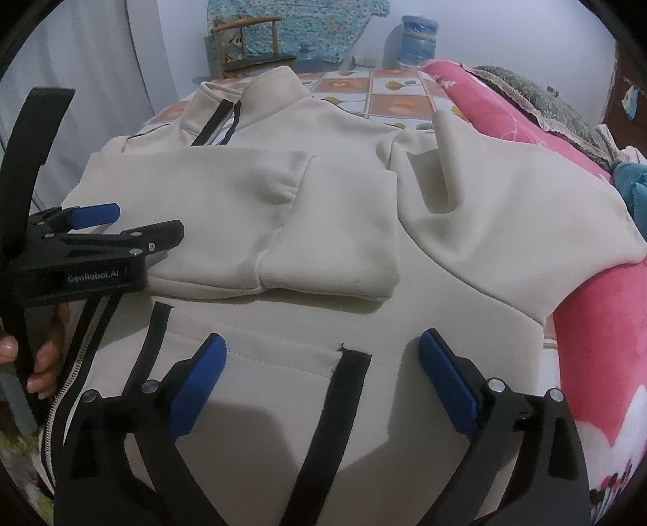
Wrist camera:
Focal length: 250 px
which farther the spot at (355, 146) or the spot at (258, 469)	the spot at (355, 146)
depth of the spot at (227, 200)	17 cm
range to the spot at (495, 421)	5 cm
